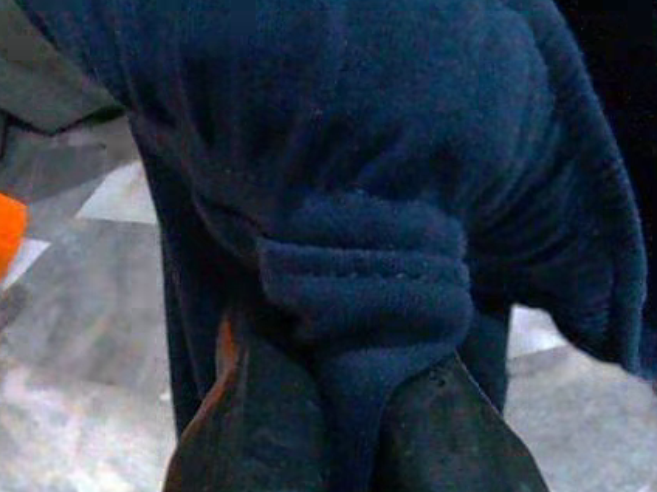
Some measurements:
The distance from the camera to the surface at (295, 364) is 7cm.
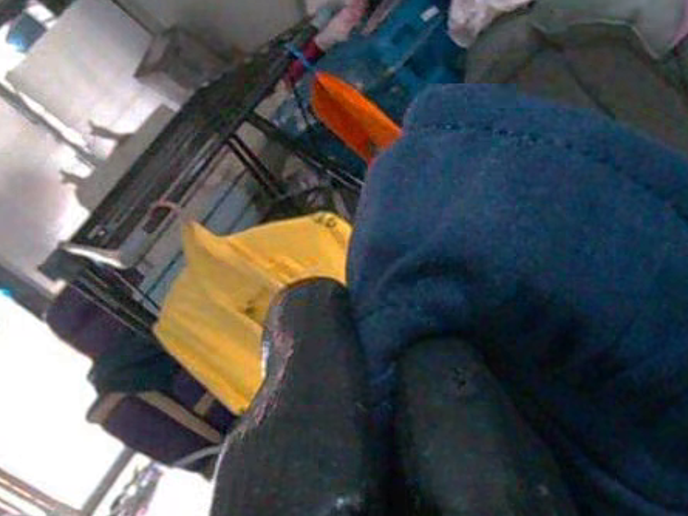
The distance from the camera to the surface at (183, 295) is 92cm.
